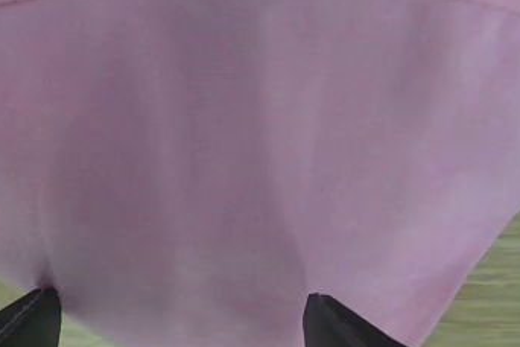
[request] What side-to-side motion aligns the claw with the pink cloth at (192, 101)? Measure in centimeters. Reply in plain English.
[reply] In the left-right direction, the pink cloth is displaced from the claw by 0.3 cm right.
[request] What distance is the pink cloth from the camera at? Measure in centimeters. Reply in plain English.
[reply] The pink cloth sits 14.1 cm from the camera.
